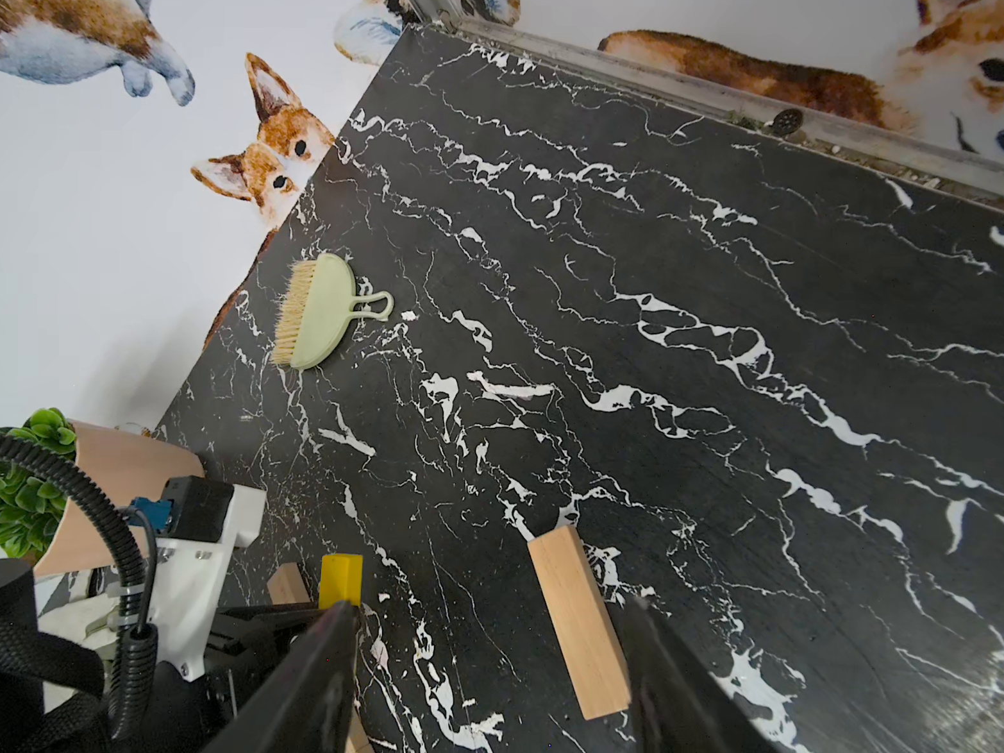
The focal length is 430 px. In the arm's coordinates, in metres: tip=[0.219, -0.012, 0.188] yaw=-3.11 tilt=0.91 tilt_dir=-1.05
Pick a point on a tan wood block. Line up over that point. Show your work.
Tan wood block: at (594, 655)
Going straight down, the gripper lands at: (661, 561)
Gap right in the picture ≈ -0.036 m
Gap up in the picture ≈ -0.045 m
Picture right, in the arm's axes = (cos(yaw), sin(yaw)) = (cos(-3.11), sin(-3.11)) = (-1.000, -0.032)
Picture up, in the arm's axes = (-sin(yaw), cos(yaw)) = (0.032, -1.000)
Move = gap right · picture right + gap up · picture up = -0.036 · (-1.000, -0.032) + (-0.045) · (0.032, -1.000) = (0.035, 0.046) m
Target = tip + move = (0.219, -0.012) + (0.035, 0.046) = (0.254, 0.034) m
Length of the move = √(0.035² + 0.046²) = 0.058 m
Lined up already (within 0.02 m)? 0.058 ≥ 0.02, so no
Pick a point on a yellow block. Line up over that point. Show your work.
Yellow block: at (341, 567)
Going straight down, the gripper lands at: (661, 561)
Gap right in the picture ≈ -0.194 m
Gap up in the picture ≈ -0.008 m
Picture right, in the arm's axes = (cos(yaw), sin(yaw)) = (cos(-3.11), sin(-3.11)) = (-1.000, -0.032)
Picture up, in the arm's axes = (-sin(yaw), cos(yaw)) = (0.032, -1.000)
Move = gap right · picture right + gap up · picture up = -0.194 · (-1.000, -0.032) + (-0.008) · (0.032, -1.000) = (0.194, 0.014) m
Target = tip + move = (0.219, -0.012) + (0.194, 0.014) = (0.413, 0.002) m
Length of the move = √(0.194² + 0.014²) = 0.195 m
Lined up already (within 0.02 m)? 0.195 ≥ 0.02, so no
